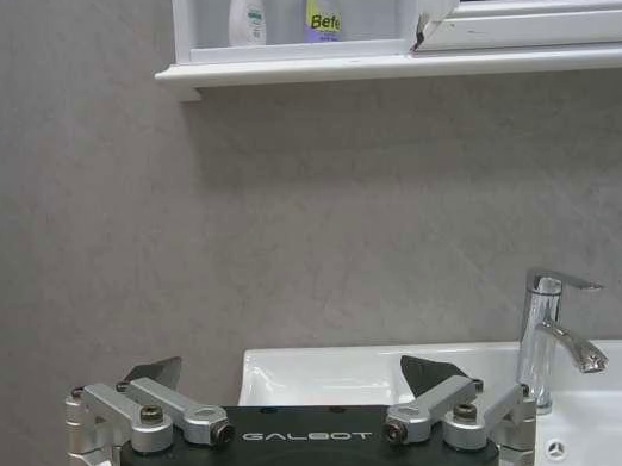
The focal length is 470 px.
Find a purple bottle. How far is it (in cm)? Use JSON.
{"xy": [322, 24], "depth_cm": 55.5}
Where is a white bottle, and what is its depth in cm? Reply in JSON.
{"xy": [246, 13], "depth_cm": 55.1}
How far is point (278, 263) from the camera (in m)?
0.685
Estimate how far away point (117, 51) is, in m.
0.648
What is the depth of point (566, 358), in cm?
66.2
